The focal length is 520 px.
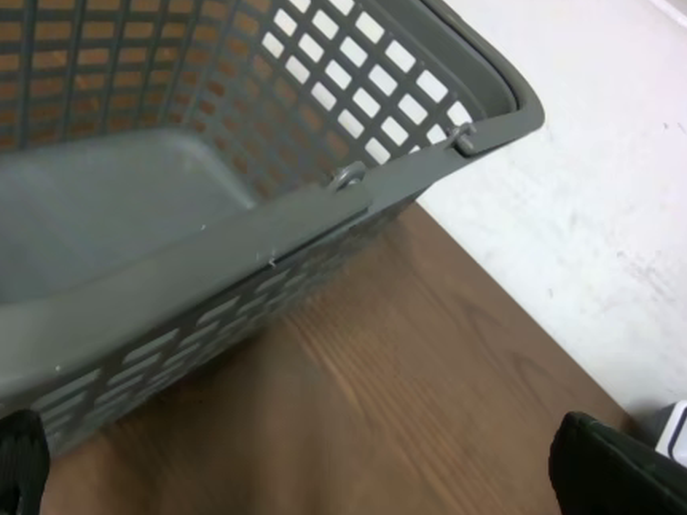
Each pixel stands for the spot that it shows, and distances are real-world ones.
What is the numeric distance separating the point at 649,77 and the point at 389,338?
39.8 centimetres

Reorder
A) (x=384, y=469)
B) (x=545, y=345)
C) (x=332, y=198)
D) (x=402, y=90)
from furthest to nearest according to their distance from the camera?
(x=545, y=345), (x=384, y=469), (x=402, y=90), (x=332, y=198)

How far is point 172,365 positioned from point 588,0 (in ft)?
1.93

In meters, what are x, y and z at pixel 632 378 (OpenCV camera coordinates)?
(0.367, 0.155, 0.689)

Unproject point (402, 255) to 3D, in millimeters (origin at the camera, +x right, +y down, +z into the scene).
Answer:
(72, -2, 658)

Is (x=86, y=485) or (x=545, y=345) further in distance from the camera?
(x=545, y=345)

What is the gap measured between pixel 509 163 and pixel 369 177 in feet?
1.82

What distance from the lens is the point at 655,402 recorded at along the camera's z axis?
0.68m

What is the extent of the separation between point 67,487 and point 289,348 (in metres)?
0.21

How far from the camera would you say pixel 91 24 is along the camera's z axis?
0.37 m

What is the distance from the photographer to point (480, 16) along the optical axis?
25.59 inches

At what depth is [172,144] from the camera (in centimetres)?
50.3

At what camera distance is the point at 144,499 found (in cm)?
33.1

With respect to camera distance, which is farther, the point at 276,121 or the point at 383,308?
the point at 383,308

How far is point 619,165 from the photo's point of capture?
0.62 metres

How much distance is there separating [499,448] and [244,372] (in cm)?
28.1

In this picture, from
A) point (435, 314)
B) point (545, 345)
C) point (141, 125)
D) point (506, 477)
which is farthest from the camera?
point (545, 345)

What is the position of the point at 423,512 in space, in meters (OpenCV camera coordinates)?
(0.066, 0.215, 0.442)

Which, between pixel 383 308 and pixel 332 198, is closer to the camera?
pixel 332 198

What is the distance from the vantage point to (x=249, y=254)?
0.14 meters

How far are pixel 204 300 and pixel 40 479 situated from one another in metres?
0.05

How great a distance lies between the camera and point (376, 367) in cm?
51.6

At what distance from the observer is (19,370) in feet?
0.32
